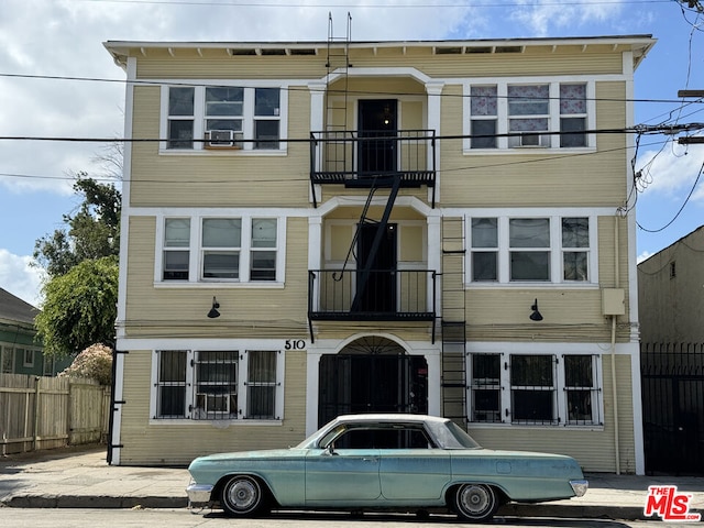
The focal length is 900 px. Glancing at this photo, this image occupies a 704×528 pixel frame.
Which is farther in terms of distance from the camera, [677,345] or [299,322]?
[677,345]

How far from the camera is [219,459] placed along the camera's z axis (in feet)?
40.2

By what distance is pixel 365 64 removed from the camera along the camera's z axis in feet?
65.0

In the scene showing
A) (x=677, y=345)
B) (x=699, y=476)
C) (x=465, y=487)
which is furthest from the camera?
(x=677, y=345)

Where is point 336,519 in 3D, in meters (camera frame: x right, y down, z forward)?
(-0.22, 3.52, 12.32)

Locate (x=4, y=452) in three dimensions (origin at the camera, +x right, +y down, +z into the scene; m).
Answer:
(-7.86, 4.27, 20.30)

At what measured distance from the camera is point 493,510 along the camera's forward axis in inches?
472

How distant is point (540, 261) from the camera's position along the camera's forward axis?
62.8 ft

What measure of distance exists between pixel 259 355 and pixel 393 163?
5192 millimetres

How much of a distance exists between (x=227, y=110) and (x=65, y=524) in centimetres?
1085

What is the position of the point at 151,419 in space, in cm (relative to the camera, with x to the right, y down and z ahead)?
(-426, 331, 1903)

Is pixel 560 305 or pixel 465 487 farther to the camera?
pixel 560 305

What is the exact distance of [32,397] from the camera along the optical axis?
840 inches

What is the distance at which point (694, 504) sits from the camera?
1405cm

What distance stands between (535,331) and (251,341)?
601cm

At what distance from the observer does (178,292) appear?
19.4 metres

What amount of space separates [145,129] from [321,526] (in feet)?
37.1

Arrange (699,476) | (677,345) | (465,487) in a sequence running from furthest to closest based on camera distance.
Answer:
(677,345)
(699,476)
(465,487)

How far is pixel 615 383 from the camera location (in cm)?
1850

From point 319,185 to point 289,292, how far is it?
7.83ft

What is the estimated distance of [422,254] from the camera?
2014 centimetres

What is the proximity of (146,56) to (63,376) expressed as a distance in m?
8.98
